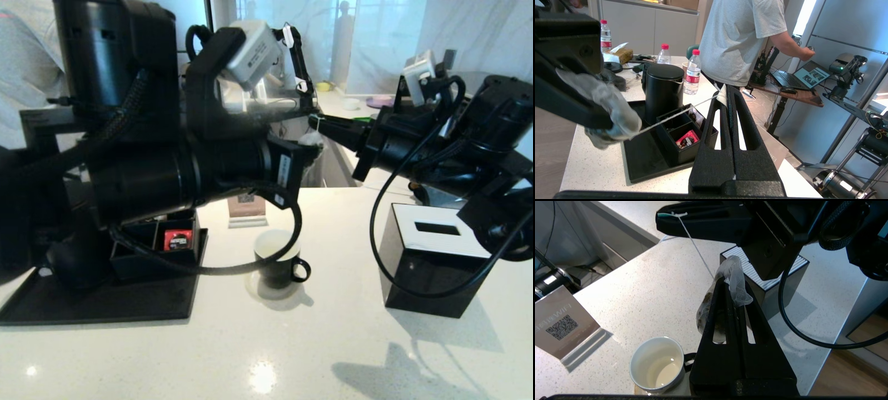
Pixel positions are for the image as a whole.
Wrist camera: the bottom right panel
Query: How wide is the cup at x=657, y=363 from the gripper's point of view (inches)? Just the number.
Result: 4
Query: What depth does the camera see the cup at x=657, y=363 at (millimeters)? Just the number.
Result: 364
